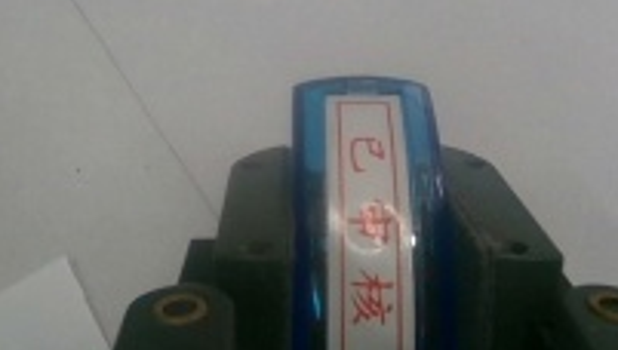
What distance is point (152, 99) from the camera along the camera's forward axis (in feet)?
0.59

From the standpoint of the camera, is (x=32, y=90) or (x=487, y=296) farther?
(x=32, y=90)

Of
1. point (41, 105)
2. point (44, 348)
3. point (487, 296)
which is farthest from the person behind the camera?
point (41, 105)

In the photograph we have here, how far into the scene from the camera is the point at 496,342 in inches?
3.01

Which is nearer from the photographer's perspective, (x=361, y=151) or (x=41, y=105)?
(x=361, y=151)

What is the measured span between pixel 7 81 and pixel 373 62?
10.1 centimetres

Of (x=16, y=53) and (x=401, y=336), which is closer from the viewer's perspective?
(x=401, y=336)

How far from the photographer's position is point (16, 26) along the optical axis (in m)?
0.19

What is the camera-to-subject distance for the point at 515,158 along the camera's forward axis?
6.62 inches

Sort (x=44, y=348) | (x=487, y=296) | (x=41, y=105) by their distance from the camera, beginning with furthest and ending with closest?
(x=41, y=105) > (x=44, y=348) > (x=487, y=296)

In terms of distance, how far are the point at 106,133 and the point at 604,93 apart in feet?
0.43

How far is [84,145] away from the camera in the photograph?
0.574 ft

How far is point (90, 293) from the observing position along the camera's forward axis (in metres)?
0.16

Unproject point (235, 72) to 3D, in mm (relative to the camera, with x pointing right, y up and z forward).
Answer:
(-20, 28, 181)

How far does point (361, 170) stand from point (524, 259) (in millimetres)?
26

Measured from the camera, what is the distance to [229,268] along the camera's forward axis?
0.08 meters

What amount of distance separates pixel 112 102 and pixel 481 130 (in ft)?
0.32

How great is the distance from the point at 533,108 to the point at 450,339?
0.341ft

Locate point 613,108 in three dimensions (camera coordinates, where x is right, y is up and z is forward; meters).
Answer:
(0.078, 0.017, 0.172)

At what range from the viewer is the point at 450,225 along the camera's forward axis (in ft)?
0.29

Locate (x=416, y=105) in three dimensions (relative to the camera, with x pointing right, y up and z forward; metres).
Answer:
(0.015, 0.010, 0.097)

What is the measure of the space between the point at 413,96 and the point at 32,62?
0.13 metres

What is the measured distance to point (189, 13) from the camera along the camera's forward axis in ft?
0.62
